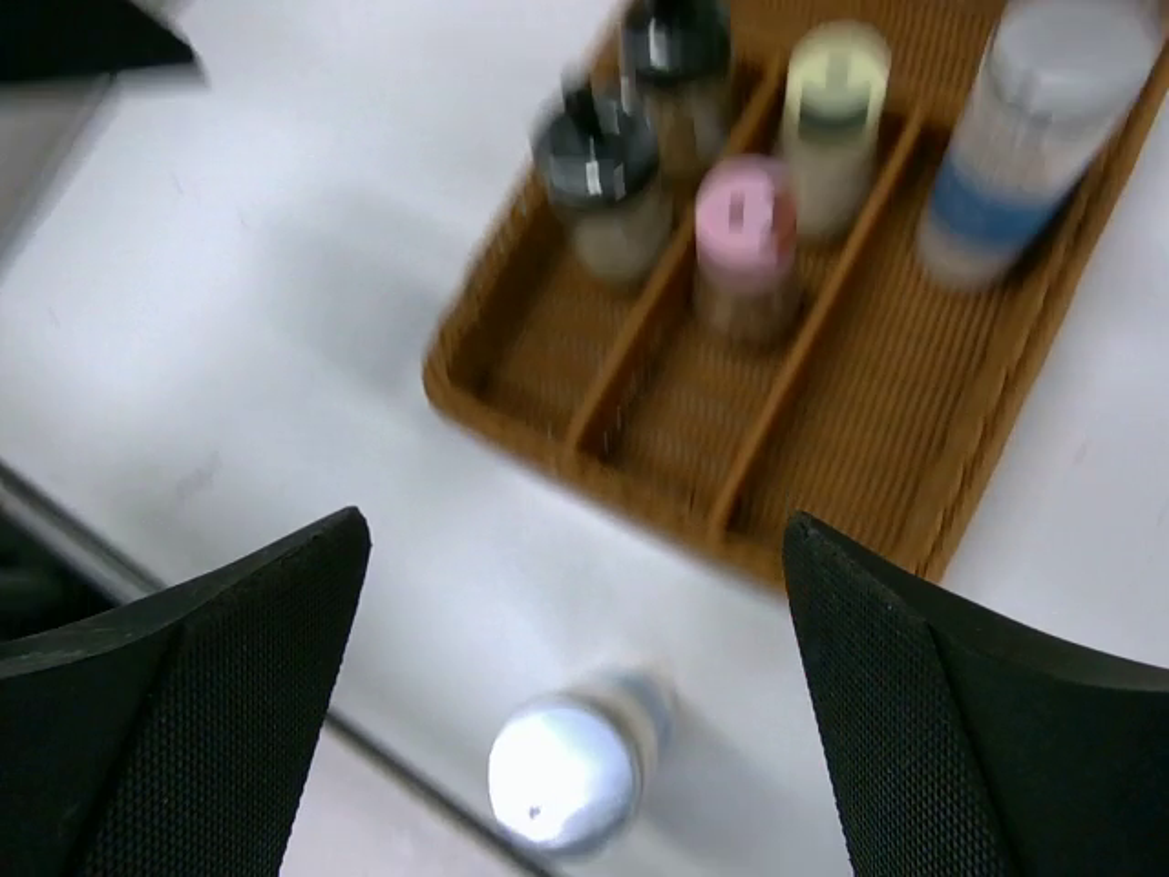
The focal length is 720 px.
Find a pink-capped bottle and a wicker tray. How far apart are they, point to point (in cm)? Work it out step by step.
Pink-capped bottle: pixel (744, 214), depth ~ 33.3 cm
Wicker tray: pixel (870, 424), depth ~ 40.4 cm
Gap across the image ~ 12.9 cm
Depth gap = 40.4 - 33.3 = 7.1 cm
Distance = sqrt(gap across the image**2 + depth gap**2) = sqrt(12.9**2 + 7.1**2) = 14.7 cm
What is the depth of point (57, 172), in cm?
58.7
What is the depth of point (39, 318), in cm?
55.5
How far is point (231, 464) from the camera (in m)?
0.493
